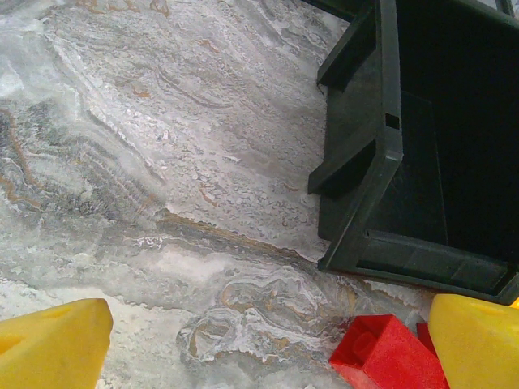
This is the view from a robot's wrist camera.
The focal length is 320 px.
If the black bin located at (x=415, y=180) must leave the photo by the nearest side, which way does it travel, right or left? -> right
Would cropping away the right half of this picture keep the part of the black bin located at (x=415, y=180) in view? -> no
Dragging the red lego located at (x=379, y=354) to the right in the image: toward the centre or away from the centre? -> away from the centre
